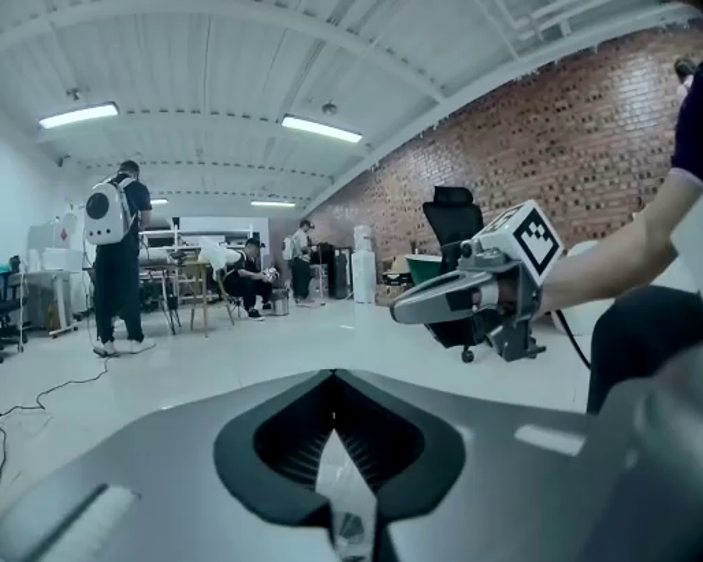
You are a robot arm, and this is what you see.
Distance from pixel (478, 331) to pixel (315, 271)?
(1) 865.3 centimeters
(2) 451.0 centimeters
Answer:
(2) 451.0 centimeters
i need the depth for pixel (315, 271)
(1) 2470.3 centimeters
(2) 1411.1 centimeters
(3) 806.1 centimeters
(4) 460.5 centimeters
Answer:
(4) 460.5 centimeters
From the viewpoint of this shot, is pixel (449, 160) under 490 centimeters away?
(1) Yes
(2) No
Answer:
(1) Yes
